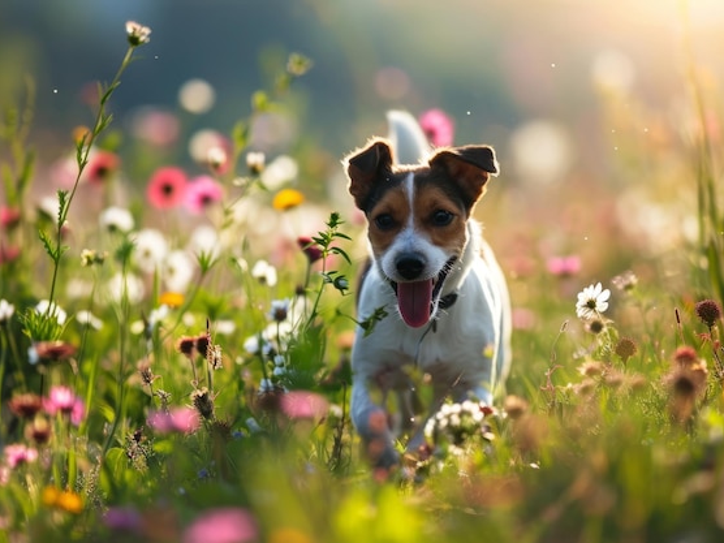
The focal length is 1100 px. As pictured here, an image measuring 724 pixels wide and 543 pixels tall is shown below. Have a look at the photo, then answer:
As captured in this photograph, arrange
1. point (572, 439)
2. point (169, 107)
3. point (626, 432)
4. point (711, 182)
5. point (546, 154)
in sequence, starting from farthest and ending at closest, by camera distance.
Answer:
1. point (169, 107)
2. point (546, 154)
3. point (711, 182)
4. point (572, 439)
5. point (626, 432)

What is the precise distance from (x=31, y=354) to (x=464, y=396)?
1805 millimetres

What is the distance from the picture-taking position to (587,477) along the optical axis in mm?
2205

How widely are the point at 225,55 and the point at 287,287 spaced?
13.1 m

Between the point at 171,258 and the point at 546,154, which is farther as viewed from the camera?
the point at 546,154

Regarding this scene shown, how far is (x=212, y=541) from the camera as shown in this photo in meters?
2.09

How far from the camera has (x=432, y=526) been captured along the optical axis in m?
2.61

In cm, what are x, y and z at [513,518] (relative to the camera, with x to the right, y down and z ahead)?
(34, 55, 245)

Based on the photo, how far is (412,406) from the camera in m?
5.29

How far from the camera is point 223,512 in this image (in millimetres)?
2516

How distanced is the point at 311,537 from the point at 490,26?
1349cm

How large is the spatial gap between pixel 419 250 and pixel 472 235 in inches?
21.2

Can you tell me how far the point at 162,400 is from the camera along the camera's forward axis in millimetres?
3493

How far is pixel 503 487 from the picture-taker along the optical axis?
8.69 feet

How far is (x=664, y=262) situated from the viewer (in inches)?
263

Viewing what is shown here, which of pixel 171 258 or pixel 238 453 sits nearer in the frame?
pixel 238 453

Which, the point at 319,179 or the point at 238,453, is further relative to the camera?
the point at 319,179

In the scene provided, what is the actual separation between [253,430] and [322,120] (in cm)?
1181

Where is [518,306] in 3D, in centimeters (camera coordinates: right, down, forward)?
(98, 22, 687)

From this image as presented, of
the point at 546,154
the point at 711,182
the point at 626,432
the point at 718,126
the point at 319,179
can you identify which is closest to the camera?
the point at 626,432

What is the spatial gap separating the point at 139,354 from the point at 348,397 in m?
0.91

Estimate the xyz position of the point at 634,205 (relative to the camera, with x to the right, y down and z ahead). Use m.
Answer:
(2.03, -0.49, 8.22)

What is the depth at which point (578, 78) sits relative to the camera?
42.8 feet
